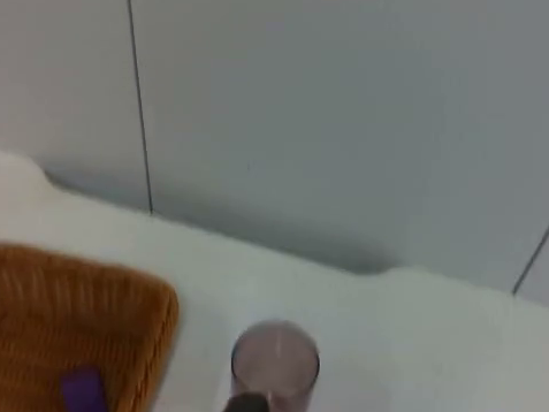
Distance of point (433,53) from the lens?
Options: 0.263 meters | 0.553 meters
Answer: 0.553 meters
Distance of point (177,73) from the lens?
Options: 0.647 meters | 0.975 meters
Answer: 0.647 meters
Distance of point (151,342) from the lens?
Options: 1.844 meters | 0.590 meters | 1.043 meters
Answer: 0.590 meters
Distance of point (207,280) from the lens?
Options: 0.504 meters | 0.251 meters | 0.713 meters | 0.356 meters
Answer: 0.713 meters
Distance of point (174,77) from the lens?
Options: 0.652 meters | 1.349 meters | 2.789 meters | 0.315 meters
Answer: 0.652 meters
